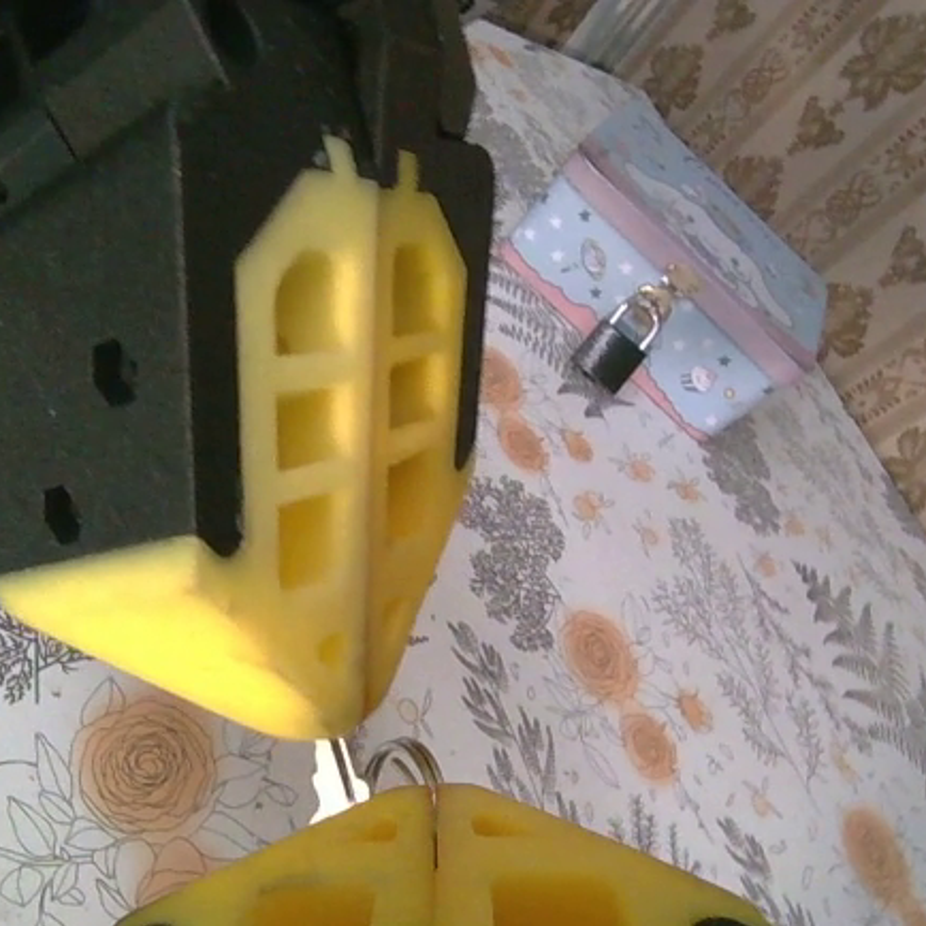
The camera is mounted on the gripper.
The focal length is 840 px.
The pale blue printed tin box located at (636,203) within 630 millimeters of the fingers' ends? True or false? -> true
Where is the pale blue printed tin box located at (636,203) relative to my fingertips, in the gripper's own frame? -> 114 millimeters to the right; 34 millimeters up; 389 millimeters forward
